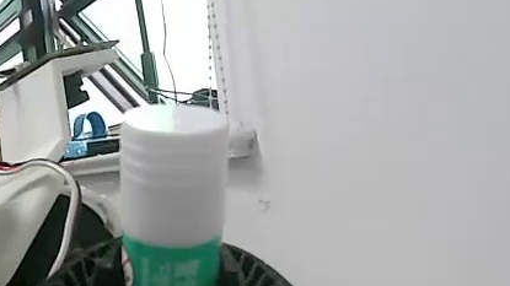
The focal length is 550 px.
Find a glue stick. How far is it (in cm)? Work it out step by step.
Position in the image: (170, 239)
Endpoints: (130, 270), (219, 270)
Size in the image = 219 − 130 = 89 px
True size ≈ 1.9 cm
Distance from the camera = focal length × true size ÷ size in the image = 550 × 1.9 ÷ 89 = 11.7 cm
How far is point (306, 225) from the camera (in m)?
0.615
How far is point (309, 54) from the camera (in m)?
0.604
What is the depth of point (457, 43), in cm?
47.3
